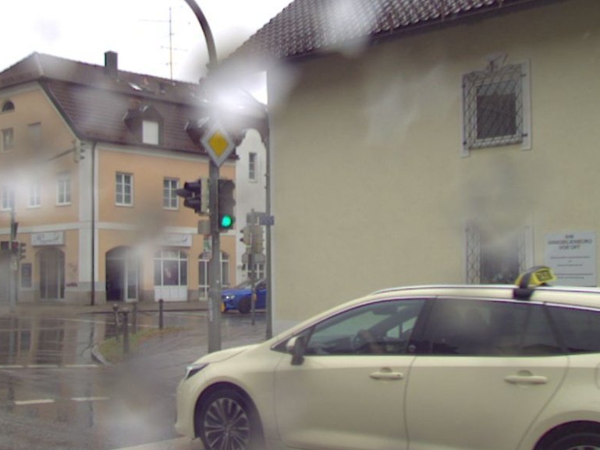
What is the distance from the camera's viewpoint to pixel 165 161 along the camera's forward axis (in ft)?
134

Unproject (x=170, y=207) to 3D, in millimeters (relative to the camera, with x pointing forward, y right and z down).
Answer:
(40951, -6935, -950)

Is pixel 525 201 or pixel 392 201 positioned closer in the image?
pixel 525 201

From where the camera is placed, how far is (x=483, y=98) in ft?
51.9

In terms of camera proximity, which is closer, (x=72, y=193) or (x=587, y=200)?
(x=587, y=200)

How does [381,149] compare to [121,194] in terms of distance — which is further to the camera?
[121,194]

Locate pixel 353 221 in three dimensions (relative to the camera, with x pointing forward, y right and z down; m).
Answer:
(16.74, 1.11, -0.05)

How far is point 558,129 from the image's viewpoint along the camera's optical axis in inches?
567

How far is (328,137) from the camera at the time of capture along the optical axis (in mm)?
17223

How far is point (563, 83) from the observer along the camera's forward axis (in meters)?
14.4

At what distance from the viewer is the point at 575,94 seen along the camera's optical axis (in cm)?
1428

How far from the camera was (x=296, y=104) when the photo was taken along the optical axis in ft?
58.2

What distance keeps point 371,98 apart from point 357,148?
3.40 ft

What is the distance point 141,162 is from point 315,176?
23871 mm

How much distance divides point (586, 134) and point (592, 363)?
10275 mm

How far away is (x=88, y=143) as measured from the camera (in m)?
36.9

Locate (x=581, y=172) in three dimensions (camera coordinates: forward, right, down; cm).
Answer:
(1413, 479, -86)

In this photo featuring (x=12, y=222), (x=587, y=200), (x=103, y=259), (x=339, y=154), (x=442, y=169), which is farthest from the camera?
(x=103, y=259)

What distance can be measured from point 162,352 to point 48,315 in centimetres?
1963

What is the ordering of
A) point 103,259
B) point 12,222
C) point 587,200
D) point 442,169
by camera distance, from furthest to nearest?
1. point 103,259
2. point 12,222
3. point 442,169
4. point 587,200

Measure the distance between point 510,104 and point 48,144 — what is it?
94.0ft

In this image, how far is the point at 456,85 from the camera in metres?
15.5

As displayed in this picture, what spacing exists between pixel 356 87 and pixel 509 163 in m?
3.72
